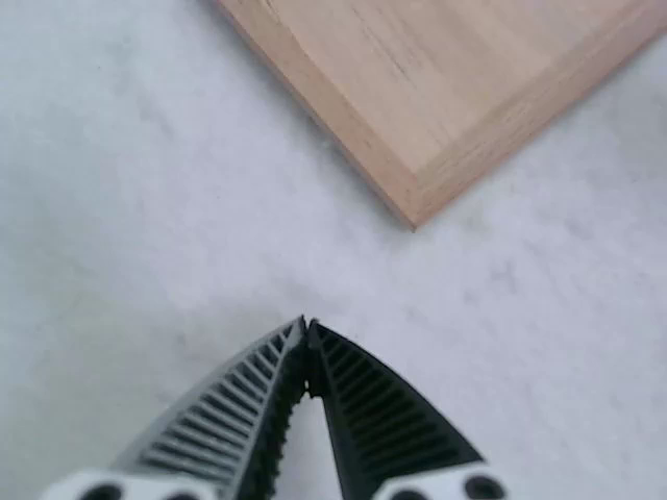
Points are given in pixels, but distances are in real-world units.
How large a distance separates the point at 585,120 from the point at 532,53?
0.026m

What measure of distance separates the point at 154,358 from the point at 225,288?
0.104ft

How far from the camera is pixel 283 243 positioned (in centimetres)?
14.9

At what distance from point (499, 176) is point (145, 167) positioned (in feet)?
0.364

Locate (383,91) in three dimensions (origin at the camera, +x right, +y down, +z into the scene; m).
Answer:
(0.019, -0.048, 0.149)

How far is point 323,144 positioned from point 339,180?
1.3cm

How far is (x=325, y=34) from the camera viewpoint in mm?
152

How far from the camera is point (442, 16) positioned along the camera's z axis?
0.150 metres

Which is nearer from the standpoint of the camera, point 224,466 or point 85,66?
point 224,466

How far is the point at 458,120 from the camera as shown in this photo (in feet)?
0.482

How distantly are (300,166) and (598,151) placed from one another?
89 mm

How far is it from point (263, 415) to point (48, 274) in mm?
100

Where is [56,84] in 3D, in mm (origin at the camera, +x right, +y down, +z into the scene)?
(-88, -53, 158)

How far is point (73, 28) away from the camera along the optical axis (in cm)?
15.8

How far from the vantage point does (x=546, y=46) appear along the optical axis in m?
0.146

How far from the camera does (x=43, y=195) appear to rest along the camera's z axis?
15.6 centimetres

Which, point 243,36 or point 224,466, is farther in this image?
point 243,36

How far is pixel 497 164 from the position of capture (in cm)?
14.1

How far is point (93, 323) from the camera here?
0.152 metres

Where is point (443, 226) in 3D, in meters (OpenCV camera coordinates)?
(0.037, -0.005, 0.145)
